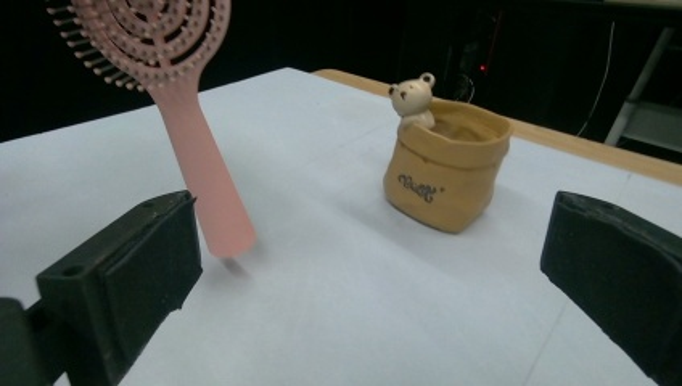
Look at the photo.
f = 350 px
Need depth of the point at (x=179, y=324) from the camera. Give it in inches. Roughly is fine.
The depth of the point at (x=179, y=324) is 8 inches.

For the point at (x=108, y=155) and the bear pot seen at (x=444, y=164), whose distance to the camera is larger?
Checking the point at (x=108, y=155) against the bear pot seen at (x=444, y=164), the farther from the camera turns out to be the point at (x=108, y=155).

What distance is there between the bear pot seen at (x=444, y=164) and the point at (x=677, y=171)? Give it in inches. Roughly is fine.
Between the bear pot seen at (x=444, y=164) and the point at (x=677, y=171), the distance is 13 inches.

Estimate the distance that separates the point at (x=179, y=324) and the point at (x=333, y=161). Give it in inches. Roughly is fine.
The direct distance between the point at (x=179, y=324) and the point at (x=333, y=161) works out to 8 inches.

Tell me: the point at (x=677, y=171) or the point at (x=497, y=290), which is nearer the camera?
Of the two, the point at (x=677, y=171) and the point at (x=497, y=290), the one nearest the camera is the point at (x=497, y=290).

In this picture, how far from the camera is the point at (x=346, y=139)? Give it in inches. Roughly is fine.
From where the picture was taken, the point at (x=346, y=139) is about 15 inches away.

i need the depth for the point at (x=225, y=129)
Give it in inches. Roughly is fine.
Relative to the camera, the point at (x=225, y=129) sits at a depth of 16 inches.

